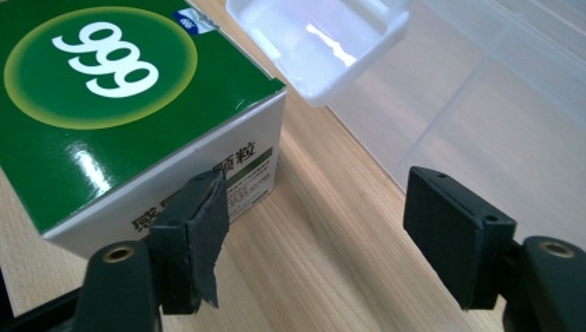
**the depth at the table at pixel (x=325, y=234)?**
roughly 154 mm

**Straight-line distance, the table at pixel (x=325, y=234) to the spot at pixel (x=375, y=93)?**
roughly 109 mm

**Depth to the spot at pixel (x=473, y=98), please.**
roughly 217 mm

**How far back from the lens is the spot at pixel (x=499, y=79)?**
roughly 231 mm

**Between the spot at pixel (x=499, y=74) and the spot at pixel (x=366, y=179), which is nearer the lens?**
the spot at pixel (x=366, y=179)

**Distance of the spot at pixel (x=571, y=82) from camera < 400 mm? Yes or no?**
yes

**Please estimate how far the spot at pixel (x=499, y=74) lies from the spot at pixel (x=509, y=122).**
roughly 50 mm

**Tell me the distance from the camera to the spot at pixel (x=375, y=93).**
roughly 208 mm

